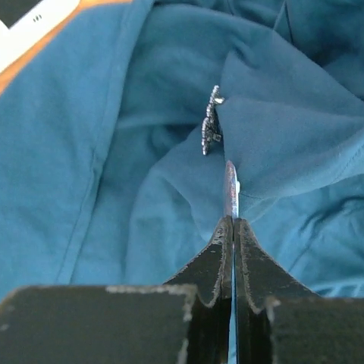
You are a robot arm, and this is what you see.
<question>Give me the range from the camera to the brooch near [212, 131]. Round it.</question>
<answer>The depth is 21 cm.</answer>
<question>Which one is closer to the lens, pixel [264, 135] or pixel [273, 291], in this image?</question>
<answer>Pixel [273, 291] is the nearer one.</answer>
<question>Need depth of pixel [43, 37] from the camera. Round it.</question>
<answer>Close to 25 cm.</answer>
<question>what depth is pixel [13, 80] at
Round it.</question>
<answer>Roughly 24 cm from the viewpoint.</answer>
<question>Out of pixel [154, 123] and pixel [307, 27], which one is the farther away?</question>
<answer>Pixel [154, 123] is further.</answer>
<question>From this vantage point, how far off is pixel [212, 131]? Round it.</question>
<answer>Around 21 cm.</answer>
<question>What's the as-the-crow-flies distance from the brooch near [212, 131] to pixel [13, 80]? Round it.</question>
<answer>About 14 cm.</answer>
